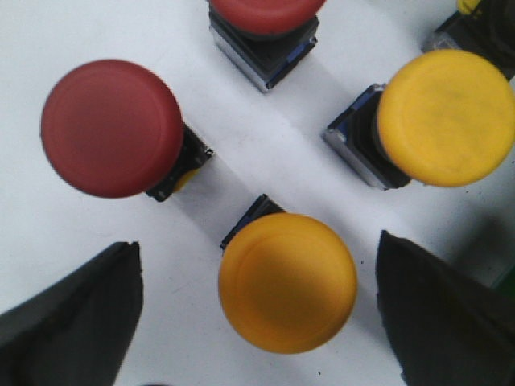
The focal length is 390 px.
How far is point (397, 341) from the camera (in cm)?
10.2
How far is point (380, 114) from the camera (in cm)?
11.2
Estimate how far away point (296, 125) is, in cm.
18.4
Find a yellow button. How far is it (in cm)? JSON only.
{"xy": [288, 281], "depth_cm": 10.8}
